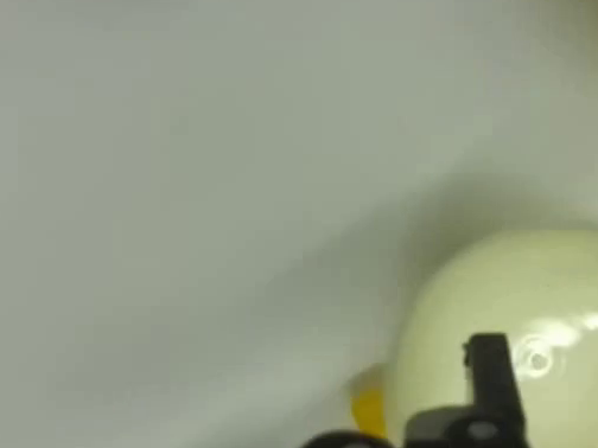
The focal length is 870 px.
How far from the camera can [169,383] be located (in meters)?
0.240

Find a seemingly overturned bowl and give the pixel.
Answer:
(589, 384)

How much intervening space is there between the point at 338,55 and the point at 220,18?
0.031 m

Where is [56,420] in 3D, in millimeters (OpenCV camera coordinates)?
(-65, 54, 246)

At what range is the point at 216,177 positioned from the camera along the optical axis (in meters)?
0.230

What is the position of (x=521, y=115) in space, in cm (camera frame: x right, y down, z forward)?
(5.6, -2.7, 21.6)

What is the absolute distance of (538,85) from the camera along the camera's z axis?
0.703 ft

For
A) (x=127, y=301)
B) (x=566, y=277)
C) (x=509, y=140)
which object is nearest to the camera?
(x=566, y=277)

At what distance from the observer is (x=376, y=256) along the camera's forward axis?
22.7 centimetres

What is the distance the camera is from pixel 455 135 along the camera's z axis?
21.9cm

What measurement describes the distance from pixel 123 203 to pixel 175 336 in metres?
0.037

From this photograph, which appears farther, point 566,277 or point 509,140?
point 509,140

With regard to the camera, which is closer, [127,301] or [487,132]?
[487,132]

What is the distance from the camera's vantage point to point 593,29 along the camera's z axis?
210 millimetres

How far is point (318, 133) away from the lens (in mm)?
224

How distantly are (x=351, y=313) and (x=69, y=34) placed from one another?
100mm

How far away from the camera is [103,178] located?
23.4 cm

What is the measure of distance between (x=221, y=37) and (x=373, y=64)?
0.038 metres
